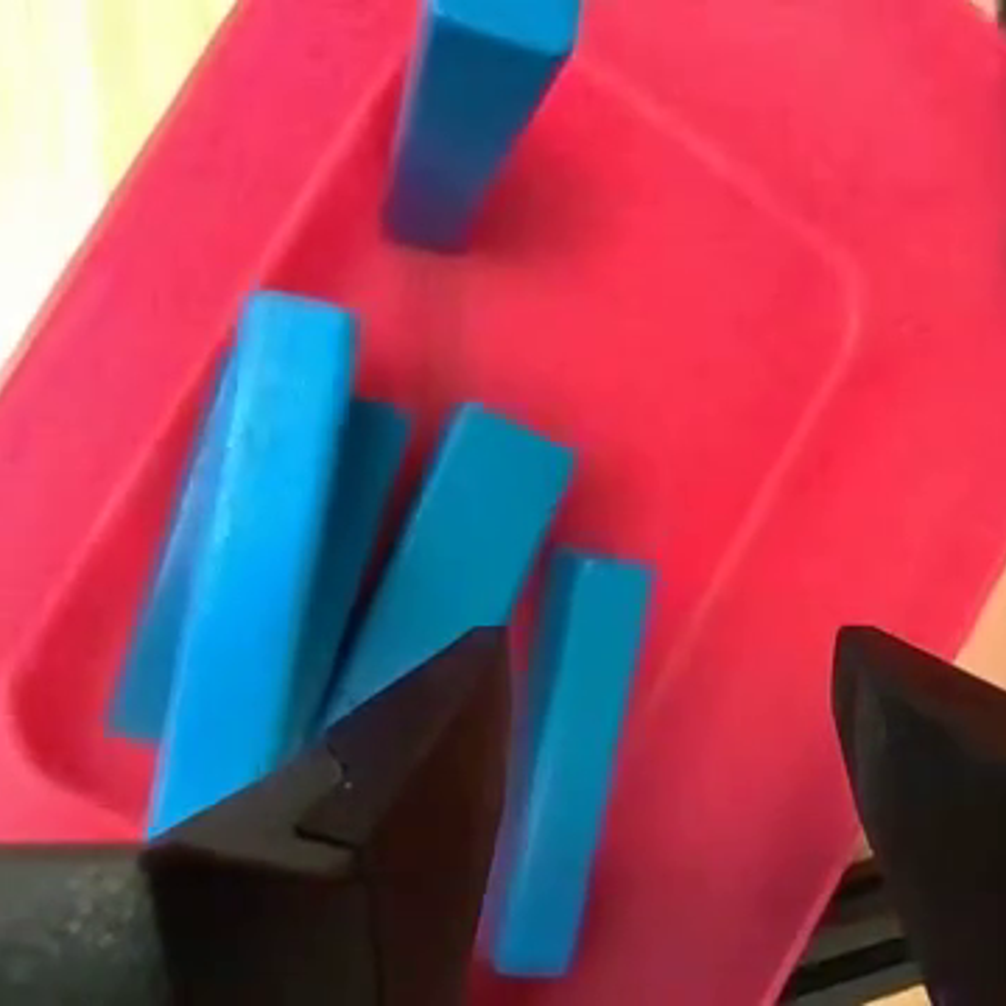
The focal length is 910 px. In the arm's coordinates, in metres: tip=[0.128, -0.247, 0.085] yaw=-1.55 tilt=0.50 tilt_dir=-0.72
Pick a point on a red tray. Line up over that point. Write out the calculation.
Red tray: pixel (792, 294)
Where the gripper would land: (533, 624)
Offset right in the picture ≈ 0.061 m
Offset up in the picture ≈ 0.067 m
Picture right, in the arm's axes = (cos(yaw), sin(yaw)) = (cos(-1.55), sin(-1.55)) = (0.021, -1.000)
Picture up, in the arm's axes = (-sin(yaw), cos(yaw)) = (1.000, 0.021)
Move = offset right × picture right + offset up × picture up = 0.061 × (0.021, -1.000) + 0.067 × (1.000, 0.021) = (0.068, -0.060) m
New position = tip + move = (0.128, -0.247) + (0.068, -0.060) = (0.196, -0.307) m
Length of the move = √(0.068² + (-0.060)²) = 0.091 m
Lined up to begin with (within 0.02 m)? 0.091 ≥ 0.02, so no
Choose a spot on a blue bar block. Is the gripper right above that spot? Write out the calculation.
Blue bar block: pixel (501, 470)
Where the gripper would land: (533, 624)
Offset right in the picture ≈ -0.009 m
Offset up in the picture ≈ 0.026 m
Picture right, in the arm's axes = (cos(yaw), sin(yaw)) = (cos(-1.55), sin(-1.55)) = (0.021, -1.000)
Picture up, in the arm's axes = (-sin(yaw), cos(yaw)) = (1.000, 0.021)
Move = offset right × picture right + offset up × picture up = -0.009 × (0.021, -1.000) + 0.026 × (1.000, 0.021) = (0.026, 0.010) m
New position = tip + move = (0.128, -0.247) + (0.026, 0.010) = (0.154, -0.237) m
Length of the move = √(0.026² + 0.010²) = 0.028 m
Lined up (within 0.02 m)? 0.028 ≥ 0.02, so no
